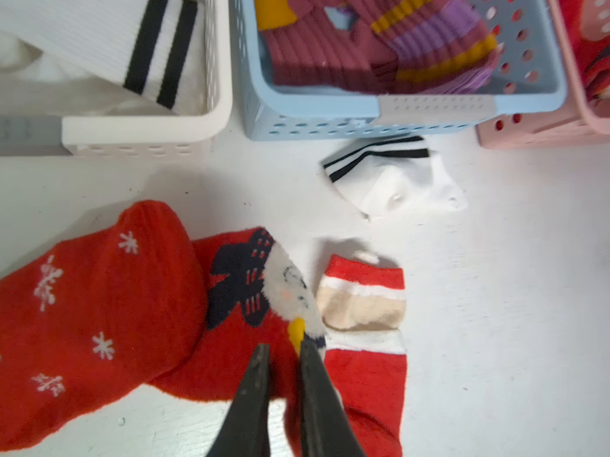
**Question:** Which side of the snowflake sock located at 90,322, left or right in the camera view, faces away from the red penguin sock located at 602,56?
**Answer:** left

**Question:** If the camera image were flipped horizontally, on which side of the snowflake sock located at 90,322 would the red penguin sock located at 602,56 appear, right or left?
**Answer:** left

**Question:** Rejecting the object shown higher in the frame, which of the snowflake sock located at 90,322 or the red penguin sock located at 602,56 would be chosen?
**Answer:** the snowflake sock

